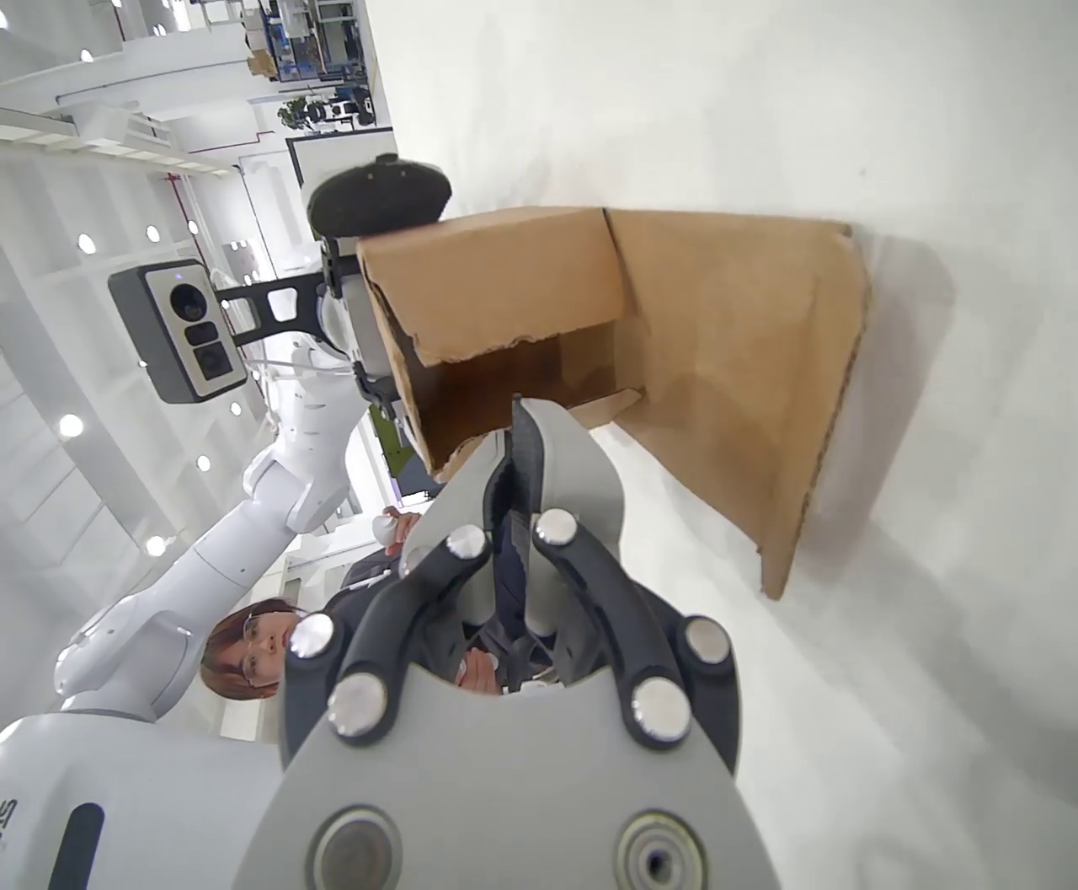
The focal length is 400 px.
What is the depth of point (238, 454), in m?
6.05
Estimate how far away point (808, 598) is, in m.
0.09
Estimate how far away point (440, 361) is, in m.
0.12
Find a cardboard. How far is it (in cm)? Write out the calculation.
Location: (712, 335)
Opposite edges: (366, 276), (834, 419)
Apparent span = sqrt((834 - 366)**2 + (419 - 276)**2) = 489 px
Actual span ~ 11.7 cm
Distance = focal length * actual span / apparent span = 400 * 11.7 / 489 = 9.6 cm
